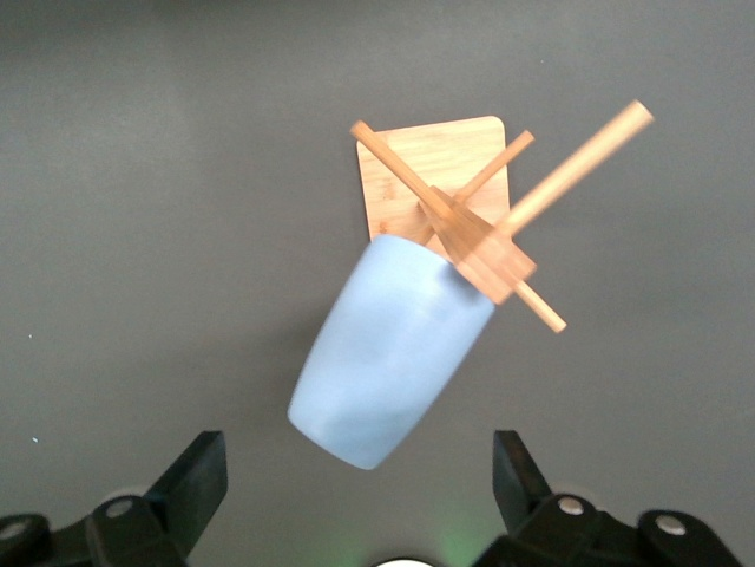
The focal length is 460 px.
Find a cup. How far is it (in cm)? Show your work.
Pixel: (405, 321)
Endpoints: (323, 448), (443, 258)
Span in pixels = √((443 − 323)² + (448 − 258)²) = 225 px
Real span ≈ 11.1 cm
Depth = focal length × real span ÷ span in pixels = 460 × 11.1 ÷ 225 = 22.7 cm
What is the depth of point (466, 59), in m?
0.49
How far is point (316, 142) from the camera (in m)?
0.51
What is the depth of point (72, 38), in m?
0.49
